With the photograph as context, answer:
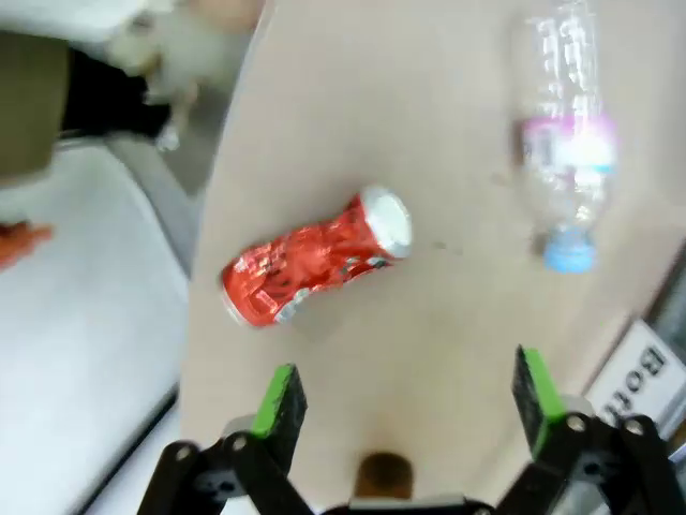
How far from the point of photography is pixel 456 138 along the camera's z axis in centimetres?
24.8

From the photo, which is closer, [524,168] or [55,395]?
[524,168]

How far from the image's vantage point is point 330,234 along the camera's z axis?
0.797 ft

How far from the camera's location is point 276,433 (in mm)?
108

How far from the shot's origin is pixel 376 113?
0.795 feet

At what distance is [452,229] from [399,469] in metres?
0.211

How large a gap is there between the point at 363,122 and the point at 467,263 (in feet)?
0.408

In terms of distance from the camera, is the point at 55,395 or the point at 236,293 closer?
the point at 236,293

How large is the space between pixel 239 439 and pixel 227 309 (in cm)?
18.5

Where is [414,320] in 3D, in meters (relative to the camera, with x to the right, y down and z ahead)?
(0.060, 0.040, 0.284)

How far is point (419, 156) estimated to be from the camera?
0.251 m

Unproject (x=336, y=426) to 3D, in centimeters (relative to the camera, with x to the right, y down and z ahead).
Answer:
(0.1, 13.5, 30.8)

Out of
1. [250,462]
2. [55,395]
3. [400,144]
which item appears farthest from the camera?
[55,395]

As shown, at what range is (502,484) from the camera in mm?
334

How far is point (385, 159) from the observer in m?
0.251

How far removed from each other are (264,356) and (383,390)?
9.8 cm

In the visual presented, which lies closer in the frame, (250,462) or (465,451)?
(250,462)

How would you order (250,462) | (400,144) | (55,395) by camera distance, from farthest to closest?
(55,395) → (400,144) → (250,462)

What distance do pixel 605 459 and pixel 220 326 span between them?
25.7 cm

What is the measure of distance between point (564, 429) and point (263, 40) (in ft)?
0.873

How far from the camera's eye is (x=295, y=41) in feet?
0.751

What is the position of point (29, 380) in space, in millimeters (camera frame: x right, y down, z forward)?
(-603, 226, 577)

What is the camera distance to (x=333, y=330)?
283mm
